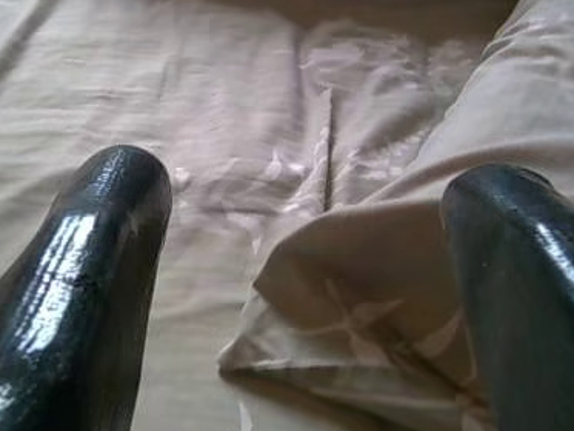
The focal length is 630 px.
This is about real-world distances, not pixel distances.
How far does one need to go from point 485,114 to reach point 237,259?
0.190 m

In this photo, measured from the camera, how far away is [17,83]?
520 mm

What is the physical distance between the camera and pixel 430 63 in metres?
0.622

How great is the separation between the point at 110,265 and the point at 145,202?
0.018 m

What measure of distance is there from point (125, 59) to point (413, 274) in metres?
0.358

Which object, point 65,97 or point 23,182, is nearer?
point 23,182

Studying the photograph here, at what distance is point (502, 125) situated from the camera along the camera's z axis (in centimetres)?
39.1

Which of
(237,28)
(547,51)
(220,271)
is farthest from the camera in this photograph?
(237,28)

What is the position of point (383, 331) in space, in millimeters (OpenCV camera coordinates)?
(54, 65, 357)

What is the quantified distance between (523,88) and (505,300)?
1.242ft

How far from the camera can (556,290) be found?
71mm

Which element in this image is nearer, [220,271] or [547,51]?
[220,271]

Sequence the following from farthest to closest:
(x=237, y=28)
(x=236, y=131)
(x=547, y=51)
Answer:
(x=237, y=28) > (x=236, y=131) > (x=547, y=51)

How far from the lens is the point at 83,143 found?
47.5 centimetres

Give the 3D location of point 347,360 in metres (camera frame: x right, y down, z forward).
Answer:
(0.033, 0.079, 0.350)

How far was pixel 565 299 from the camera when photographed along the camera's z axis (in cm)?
6.9

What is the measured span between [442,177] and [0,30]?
0.450 metres

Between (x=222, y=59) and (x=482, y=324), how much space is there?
523 mm

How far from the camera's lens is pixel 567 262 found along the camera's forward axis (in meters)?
0.073

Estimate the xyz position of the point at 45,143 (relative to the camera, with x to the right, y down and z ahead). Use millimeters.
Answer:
(-186, -55, 470)

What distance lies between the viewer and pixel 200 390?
0.351 m

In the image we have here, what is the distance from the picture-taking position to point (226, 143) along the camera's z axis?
1.624 feet

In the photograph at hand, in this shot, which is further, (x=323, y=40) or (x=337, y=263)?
(x=323, y=40)
